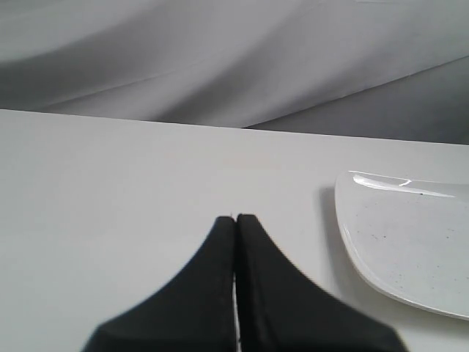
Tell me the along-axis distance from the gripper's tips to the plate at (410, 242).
roughly 241 mm
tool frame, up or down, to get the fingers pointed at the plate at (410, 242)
down
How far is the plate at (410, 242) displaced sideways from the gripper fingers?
192 mm right
